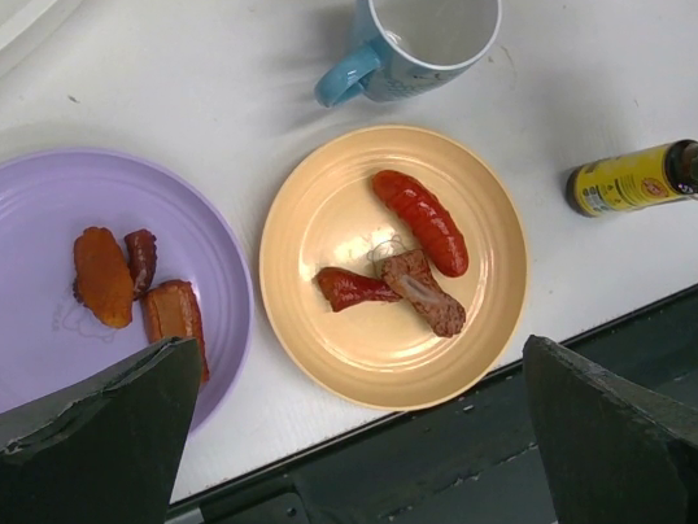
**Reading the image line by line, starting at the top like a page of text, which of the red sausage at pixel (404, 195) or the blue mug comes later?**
The red sausage.

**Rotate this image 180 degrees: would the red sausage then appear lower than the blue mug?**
No.

